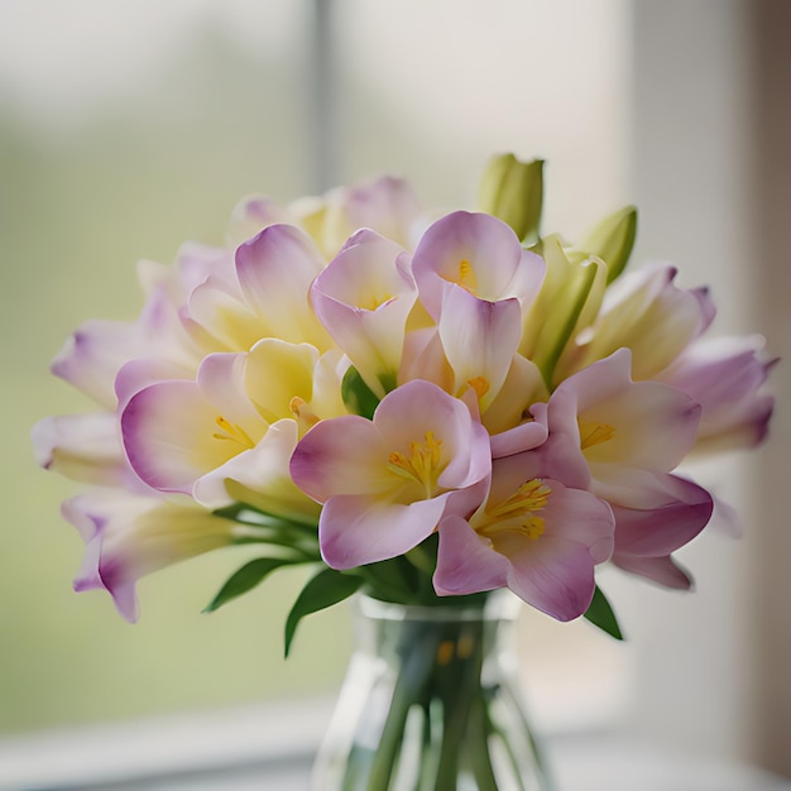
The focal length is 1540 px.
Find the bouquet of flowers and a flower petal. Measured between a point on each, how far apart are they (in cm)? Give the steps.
Bouquet of flowers: at (402, 407), depth ~ 45.4 cm
Flower petal: at (373, 528), depth ~ 45.1 cm
Gap across the image ~ 3.7 cm
Depth gap = 45.4 - 45.1 = 0.3 cm
Straight-line distance = sqrt(gap across the image**2 + depth gap**2) = sqrt(3.7**2 + 0.3**2) = 3.7 cm
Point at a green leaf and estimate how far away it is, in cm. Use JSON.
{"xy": [320, 598], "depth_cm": 50.1}
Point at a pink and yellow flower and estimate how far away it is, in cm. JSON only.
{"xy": [392, 473], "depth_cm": 46.8}
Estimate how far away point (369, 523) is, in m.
0.453
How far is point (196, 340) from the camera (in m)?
0.497
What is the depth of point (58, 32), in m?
0.687
